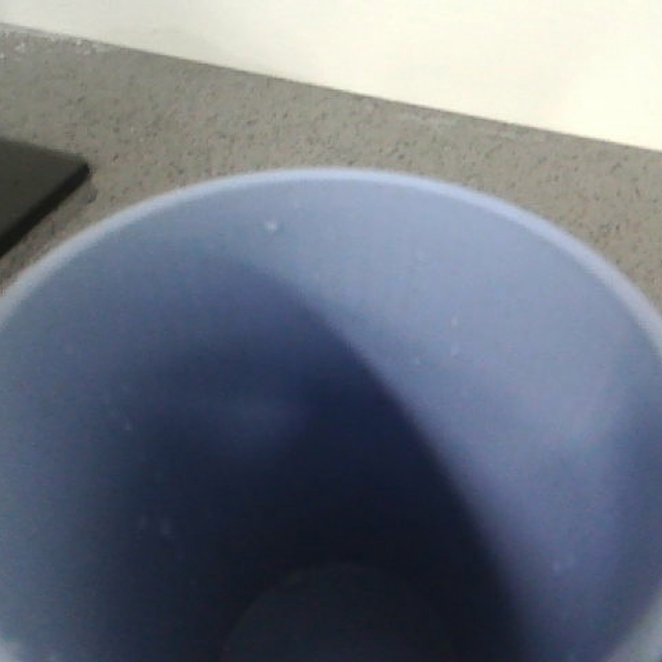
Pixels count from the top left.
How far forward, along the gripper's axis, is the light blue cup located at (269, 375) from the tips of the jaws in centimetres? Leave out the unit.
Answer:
0.8
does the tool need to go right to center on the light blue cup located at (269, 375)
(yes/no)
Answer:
No
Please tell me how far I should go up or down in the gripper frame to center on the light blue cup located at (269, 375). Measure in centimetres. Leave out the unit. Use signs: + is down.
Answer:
-2.0
